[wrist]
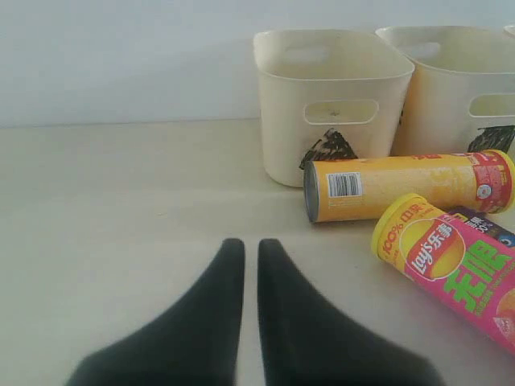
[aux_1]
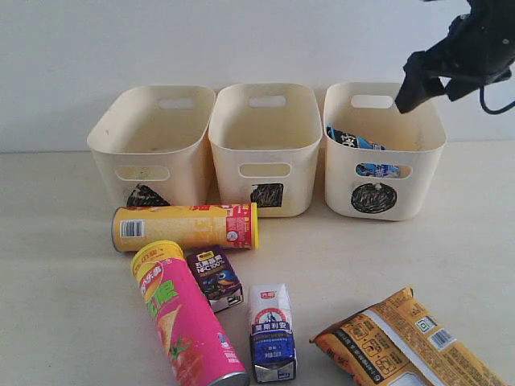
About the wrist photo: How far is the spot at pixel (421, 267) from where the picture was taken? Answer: 328 mm.
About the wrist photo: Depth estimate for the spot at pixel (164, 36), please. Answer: 614 mm.
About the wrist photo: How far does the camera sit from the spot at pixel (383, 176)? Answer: 411 mm.
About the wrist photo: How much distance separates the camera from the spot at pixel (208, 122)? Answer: 689 mm.
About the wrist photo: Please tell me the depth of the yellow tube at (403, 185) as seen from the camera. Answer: 410 mm.
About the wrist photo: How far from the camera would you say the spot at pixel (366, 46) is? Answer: 592 mm.
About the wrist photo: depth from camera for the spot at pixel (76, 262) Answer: 397 mm.
